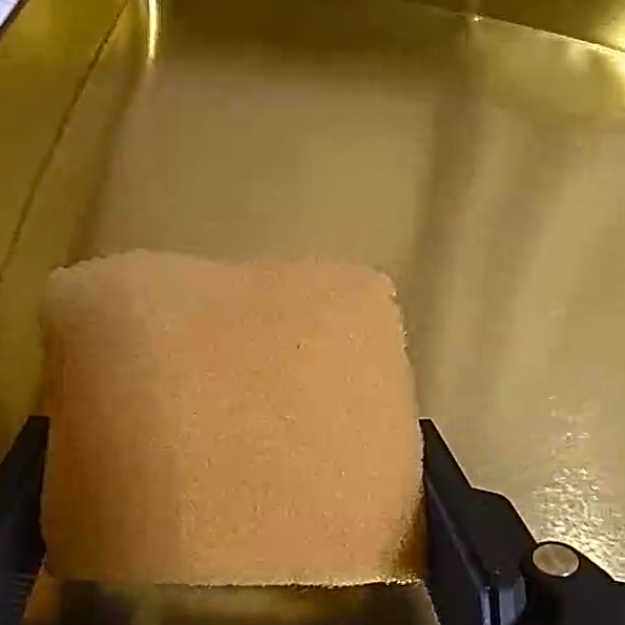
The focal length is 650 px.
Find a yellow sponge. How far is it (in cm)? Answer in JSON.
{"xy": [230, 417], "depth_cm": 9.6}
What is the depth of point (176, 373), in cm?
9.9
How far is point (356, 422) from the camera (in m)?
0.096
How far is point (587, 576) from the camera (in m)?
0.067
